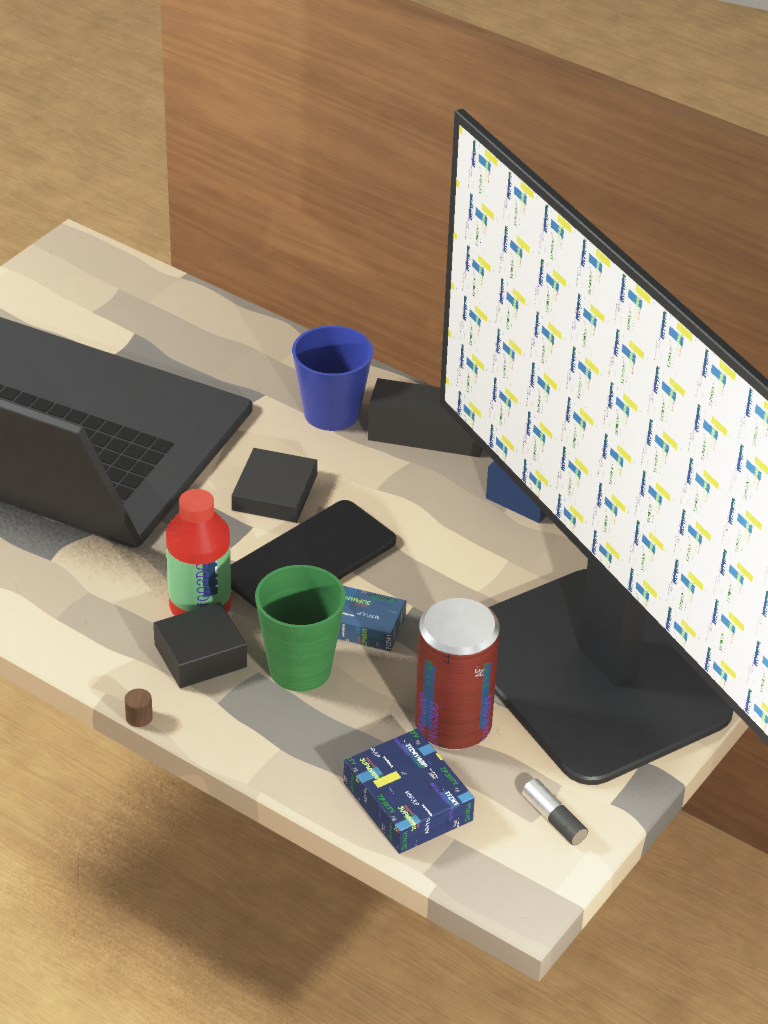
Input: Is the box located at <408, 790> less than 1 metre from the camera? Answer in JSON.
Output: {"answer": false}
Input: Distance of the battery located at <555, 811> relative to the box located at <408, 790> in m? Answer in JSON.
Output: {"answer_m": 0.12}
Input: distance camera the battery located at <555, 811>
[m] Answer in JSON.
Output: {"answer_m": 1.98}
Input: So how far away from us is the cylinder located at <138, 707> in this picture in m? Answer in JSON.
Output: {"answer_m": 2.05}
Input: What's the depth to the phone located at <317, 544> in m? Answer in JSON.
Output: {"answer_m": 2.23}
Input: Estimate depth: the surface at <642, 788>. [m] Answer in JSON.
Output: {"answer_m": 2.03}
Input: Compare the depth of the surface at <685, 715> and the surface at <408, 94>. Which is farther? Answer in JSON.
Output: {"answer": "surface at <408, 94>"}
